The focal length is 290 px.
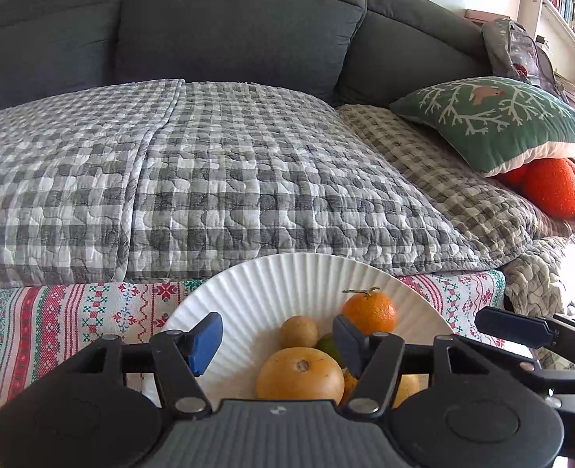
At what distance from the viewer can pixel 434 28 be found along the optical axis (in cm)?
60.8

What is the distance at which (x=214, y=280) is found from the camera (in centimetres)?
18.9

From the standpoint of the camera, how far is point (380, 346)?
3.49 inches

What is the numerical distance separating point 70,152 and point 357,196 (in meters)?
0.301

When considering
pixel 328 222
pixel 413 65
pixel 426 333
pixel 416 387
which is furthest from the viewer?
pixel 413 65

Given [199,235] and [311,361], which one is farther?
[199,235]

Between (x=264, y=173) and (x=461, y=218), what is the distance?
26.2 centimetres

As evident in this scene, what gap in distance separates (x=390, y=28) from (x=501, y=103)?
1.366 ft

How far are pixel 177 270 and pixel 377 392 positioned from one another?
0.651 feet

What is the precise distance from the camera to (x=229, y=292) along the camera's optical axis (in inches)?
7.50

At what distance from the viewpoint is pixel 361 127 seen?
22.95 inches

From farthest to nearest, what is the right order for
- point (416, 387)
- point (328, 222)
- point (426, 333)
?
point (328, 222)
point (426, 333)
point (416, 387)

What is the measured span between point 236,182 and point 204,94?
0.348m

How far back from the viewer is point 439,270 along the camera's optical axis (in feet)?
0.863

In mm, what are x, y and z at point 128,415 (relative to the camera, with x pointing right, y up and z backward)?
(-35, -39, -48)

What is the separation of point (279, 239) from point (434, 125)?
419 millimetres

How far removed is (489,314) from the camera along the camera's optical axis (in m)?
0.147

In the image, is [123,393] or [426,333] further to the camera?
[426,333]

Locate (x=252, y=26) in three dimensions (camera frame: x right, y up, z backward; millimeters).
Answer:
(-74, 466, -536)

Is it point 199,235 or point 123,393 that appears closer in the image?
point 123,393

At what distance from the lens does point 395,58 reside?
0.627 meters

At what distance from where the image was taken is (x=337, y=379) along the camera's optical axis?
15.0 centimetres

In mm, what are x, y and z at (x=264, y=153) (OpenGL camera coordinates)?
(-24, 86, -304)
